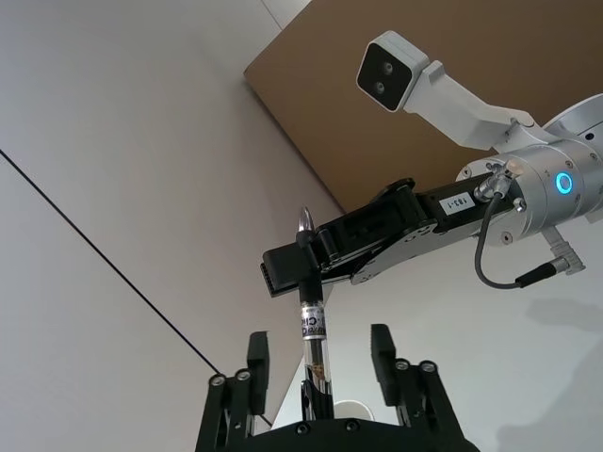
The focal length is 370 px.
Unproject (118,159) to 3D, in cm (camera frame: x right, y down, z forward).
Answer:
(-28.3, -9.4, 56.5)

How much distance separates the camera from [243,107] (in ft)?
2.790

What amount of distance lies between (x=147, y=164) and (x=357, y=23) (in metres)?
0.468

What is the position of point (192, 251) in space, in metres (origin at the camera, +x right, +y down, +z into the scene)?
(-0.180, 0.051, 0.606)

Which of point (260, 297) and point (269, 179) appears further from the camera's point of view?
point (269, 179)

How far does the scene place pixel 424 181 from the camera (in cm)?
81.9

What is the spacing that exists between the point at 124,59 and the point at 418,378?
2.273 ft

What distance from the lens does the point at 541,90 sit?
644 mm

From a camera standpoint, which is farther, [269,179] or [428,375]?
[269,179]

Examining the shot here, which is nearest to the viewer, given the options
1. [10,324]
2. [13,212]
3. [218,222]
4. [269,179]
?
[10,324]

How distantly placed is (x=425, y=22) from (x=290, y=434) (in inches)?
28.48

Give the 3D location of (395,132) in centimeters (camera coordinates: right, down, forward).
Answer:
(19.5, -18.8, 78.7)

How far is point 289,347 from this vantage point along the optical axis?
678 millimetres

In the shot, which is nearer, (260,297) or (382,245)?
(382,245)

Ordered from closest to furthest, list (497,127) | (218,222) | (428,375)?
(428,375) → (497,127) → (218,222)

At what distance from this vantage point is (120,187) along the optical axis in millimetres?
553

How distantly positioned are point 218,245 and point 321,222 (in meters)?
0.329

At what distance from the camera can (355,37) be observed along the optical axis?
0.718m

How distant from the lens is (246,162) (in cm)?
79.4

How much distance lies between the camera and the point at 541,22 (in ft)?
1.957

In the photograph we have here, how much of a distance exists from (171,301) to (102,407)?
0.520ft

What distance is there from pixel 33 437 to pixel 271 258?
14.96 inches

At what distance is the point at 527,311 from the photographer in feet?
1.495
